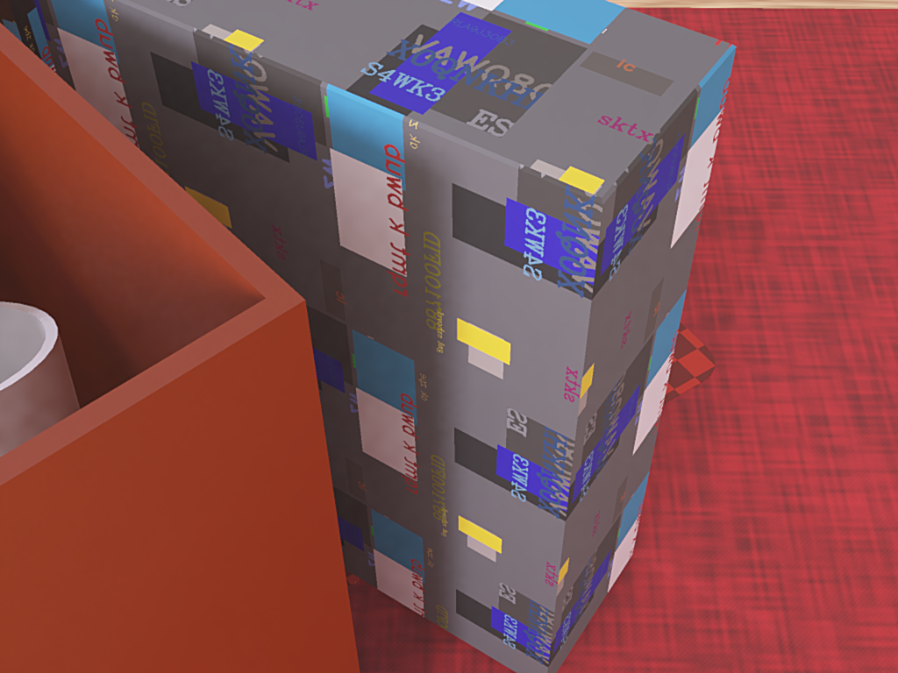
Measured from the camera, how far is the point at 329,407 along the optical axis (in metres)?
0.355

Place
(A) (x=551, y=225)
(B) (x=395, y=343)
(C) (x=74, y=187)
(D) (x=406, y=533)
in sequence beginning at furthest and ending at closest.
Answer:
(D) (x=406, y=533)
(B) (x=395, y=343)
(C) (x=74, y=187)
(A) (x=551, y=225)

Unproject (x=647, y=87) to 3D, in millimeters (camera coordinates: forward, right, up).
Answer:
(257, 43, 54)

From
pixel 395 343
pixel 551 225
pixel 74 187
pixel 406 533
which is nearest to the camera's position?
pixel 551 225

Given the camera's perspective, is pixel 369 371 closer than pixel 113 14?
No

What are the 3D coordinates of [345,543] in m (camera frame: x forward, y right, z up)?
(0.414, -0.036, -0.072)

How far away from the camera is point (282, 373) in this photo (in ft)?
0.739

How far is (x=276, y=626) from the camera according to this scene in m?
0.282

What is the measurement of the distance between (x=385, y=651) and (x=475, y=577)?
0.058 m

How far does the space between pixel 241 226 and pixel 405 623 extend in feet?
0.552

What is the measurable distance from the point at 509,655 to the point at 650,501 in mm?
88

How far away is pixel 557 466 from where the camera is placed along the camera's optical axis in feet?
1.000

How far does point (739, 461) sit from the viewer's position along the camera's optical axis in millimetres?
460

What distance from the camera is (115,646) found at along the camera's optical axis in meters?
0.240

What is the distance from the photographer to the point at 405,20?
274 mm

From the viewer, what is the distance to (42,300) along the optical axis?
379mm

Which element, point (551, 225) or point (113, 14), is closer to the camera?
point (551, 225)

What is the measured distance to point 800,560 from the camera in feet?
1.415

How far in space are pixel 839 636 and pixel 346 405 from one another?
195 millimetres

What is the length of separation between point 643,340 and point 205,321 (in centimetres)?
11.6

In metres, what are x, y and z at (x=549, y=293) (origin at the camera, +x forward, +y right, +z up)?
(0.261, 0.022, 0.009)

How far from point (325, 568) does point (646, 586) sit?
0.177 meters

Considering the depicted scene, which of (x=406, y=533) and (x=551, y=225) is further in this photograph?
(x=406, y=533)
